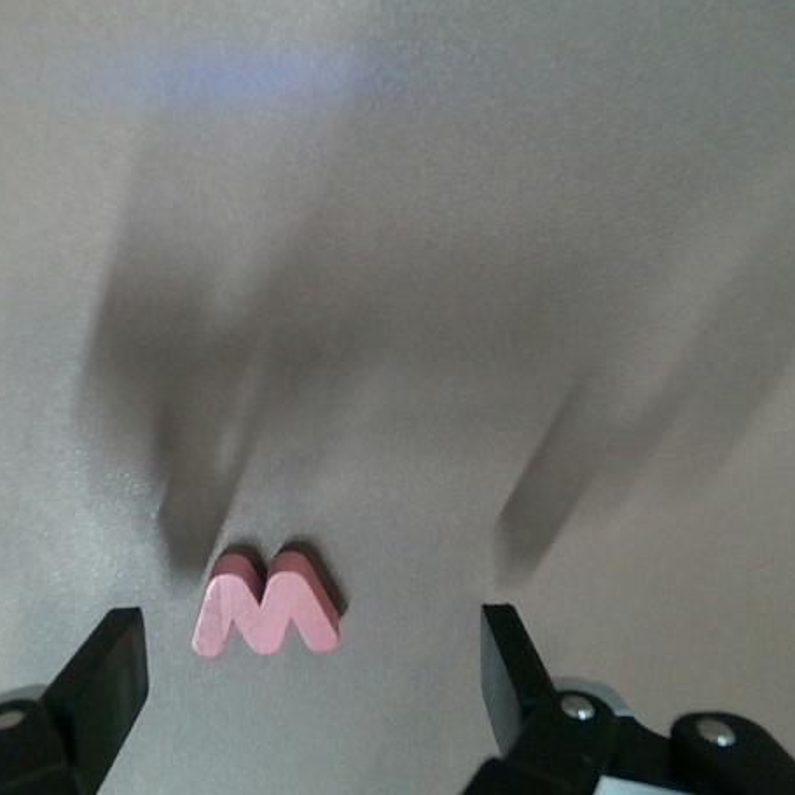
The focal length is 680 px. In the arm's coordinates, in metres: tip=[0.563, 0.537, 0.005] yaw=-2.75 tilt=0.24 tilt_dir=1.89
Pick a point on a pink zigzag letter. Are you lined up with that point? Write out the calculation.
Pink zigzag letter: at (294, 594)
Spot straight below the gripper: (313, 624)
Gap right in the picture ≈ -0.004 m
Gap up in the picture ≈ 0.010 m
Picture right, in the arm's axes = (cos(yaw), sin(yaw)) = (cos(-2.75), sin(-2.75)) = (-0.924, -0.382)
Picture up, in the arm's axes = (-sin(yaw), cos(yaw)) = (0.382, -0.924)
Move = gap right · picture right + gap up · picture up = -0.004 · (-0.924, -0.382) + 0.010 · (0.382, -0.924) = (0.008, -0.008) m
New position = tip + move = (0.563, 0.537) + (0.008, -0.008) = (0.571, 0.529) m
Length of the move = √(0.008² + (-0.008)²) = 0.011 m
Lined up (within 0.02 m)? 0.011 < 0.02, so yes
